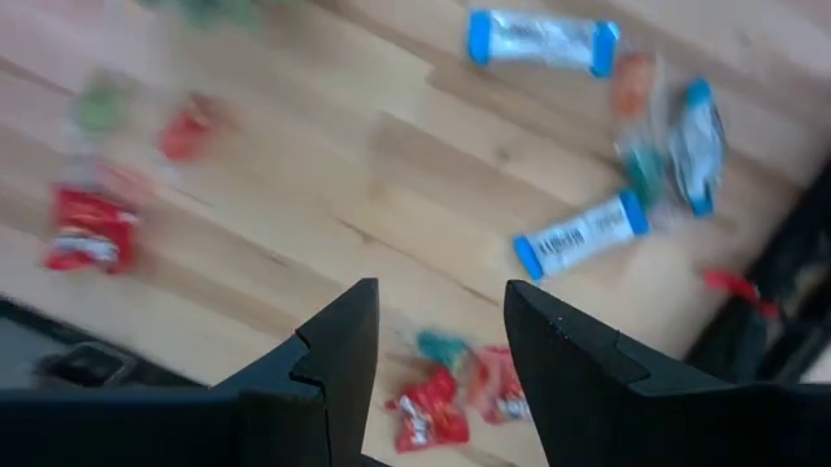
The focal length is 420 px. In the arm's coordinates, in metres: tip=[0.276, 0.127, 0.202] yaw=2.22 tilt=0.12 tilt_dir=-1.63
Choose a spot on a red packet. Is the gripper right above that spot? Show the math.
Red packet: pixel (434, 422)
Going straight down, the gripper lands at: (454, 176)
Gap right in the image ≈ -0.011 m
Gap up in the image ≈ -0.199 m
Image right, in the arm's axes = (cos(yaw), sin(yaw)) = (cos(2.22), sin(2.22)) = (-0.605, 0.797)
Image up, in the arm's axes = (-sin(yaw), cos(yaw)) = (-0.797, -0.605)
Move = gap right × image right + gap up × image up = -0.011 × (-0.605, 0.797) + (-0.199) × (-0.797, -0.605) = (0.165, 0.112) m
Target = tip + move = (0.276, 0.127) + (0.165, 0.112) = (0.441, 0.239) m
Length of the move = √(0.165² + 0.112²) = 0.199 m
Lined up (within 0.02 m)? 0.199 ≥ 0.02, so no
